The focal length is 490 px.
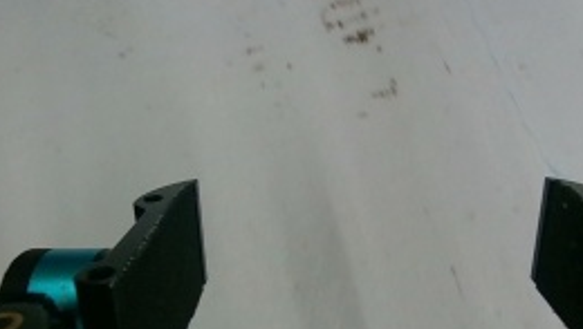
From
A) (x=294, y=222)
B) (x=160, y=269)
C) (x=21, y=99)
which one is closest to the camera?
(x=160, y=269)

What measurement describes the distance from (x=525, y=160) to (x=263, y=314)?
0.14m

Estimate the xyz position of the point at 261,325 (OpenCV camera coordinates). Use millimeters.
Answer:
(-13, 71, 211)

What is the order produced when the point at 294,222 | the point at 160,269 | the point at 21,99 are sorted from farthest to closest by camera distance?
the point at 21,99 > the point at 294,222 > the point at 160,269

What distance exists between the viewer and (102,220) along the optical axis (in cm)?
22.5

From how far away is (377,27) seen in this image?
0.26 metres

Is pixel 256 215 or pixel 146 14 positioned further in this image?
pixel 146 14

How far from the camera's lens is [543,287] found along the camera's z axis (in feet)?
0.34

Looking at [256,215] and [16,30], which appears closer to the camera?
[256,215]

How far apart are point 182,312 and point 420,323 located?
149 mm

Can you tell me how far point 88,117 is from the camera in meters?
0.24

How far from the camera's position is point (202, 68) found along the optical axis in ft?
0.82

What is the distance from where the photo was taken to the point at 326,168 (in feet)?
0.76

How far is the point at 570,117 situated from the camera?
239mm

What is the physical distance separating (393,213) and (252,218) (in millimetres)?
66

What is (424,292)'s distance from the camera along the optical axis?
21.4 centimetres

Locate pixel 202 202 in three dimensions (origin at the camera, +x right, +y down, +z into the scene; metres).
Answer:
(-0.041, 0.018, 0.228)

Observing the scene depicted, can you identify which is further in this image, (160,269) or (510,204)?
(510,204)

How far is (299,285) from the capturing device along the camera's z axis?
21.6cm

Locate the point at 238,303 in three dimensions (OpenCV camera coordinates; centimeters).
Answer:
(-2.3, 6.1, 21.4)

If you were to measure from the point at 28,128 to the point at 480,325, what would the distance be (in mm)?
230

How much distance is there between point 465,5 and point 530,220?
4.70 inches

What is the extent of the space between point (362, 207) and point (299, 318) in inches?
2.29
